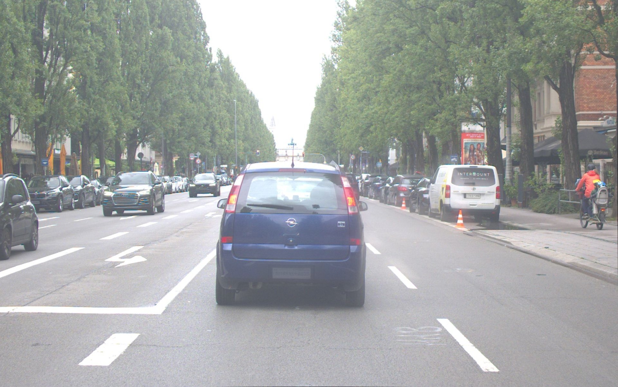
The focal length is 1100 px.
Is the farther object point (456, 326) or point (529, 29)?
point (529, 29)

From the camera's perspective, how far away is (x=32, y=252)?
20.9 meters

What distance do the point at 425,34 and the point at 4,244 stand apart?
50.7 m

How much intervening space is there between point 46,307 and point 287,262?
2868 mm

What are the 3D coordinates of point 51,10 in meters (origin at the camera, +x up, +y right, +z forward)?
(11.54, -16.63, 71.67)

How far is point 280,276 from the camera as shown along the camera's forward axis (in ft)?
37.2

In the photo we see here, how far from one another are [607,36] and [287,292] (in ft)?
81.0

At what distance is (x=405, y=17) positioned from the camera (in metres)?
68.6

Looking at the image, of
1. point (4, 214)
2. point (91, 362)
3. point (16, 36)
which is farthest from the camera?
point (16, 36)

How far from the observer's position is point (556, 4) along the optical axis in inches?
1260

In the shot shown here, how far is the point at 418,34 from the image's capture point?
67.2 m

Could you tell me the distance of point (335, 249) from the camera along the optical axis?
37.4 feet

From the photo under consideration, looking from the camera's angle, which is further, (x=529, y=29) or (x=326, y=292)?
(x=529, y=29)

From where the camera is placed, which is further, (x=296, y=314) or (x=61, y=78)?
(x=61, y=78)

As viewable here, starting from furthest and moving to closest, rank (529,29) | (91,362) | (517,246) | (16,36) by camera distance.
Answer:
(16,36) → (529,29) → (517,246) → (91,362)

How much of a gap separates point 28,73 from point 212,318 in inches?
2169

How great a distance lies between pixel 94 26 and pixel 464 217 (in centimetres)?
4406

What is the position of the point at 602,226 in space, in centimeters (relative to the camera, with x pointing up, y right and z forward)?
(-96, 778, 2903)

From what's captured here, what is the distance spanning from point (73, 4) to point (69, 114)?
7122mm

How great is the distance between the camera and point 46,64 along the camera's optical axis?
66206 mm

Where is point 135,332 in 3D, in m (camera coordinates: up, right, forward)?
(-1.34, -1.63, 10.49)

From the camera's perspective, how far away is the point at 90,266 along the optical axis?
17292mm

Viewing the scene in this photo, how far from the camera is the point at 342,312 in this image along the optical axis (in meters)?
11.7
